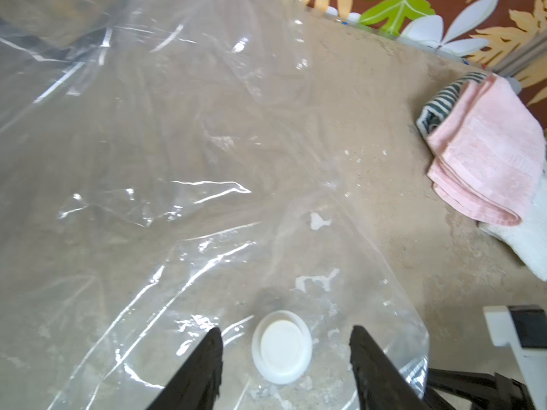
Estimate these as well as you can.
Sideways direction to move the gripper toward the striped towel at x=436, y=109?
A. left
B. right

B. right

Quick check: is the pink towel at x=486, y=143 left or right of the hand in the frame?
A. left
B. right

B. right

